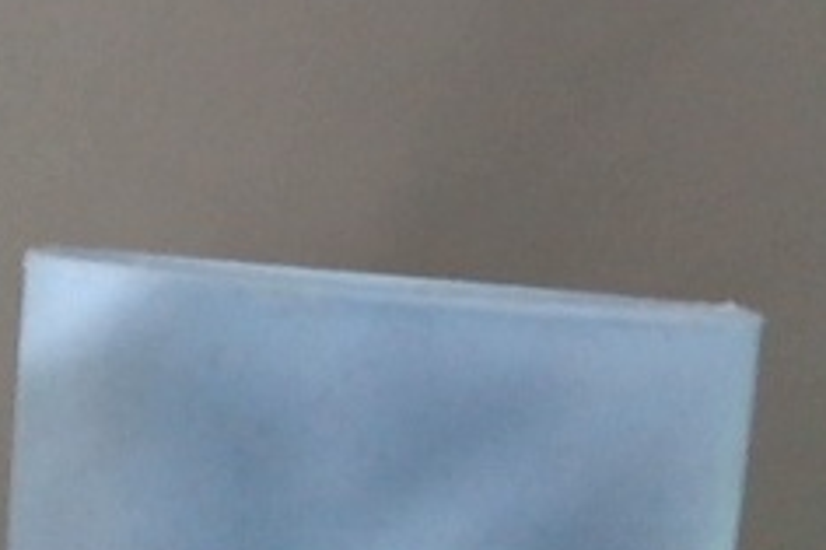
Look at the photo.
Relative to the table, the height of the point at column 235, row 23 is 0.0 cm.
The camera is 48.5 cm above the table.
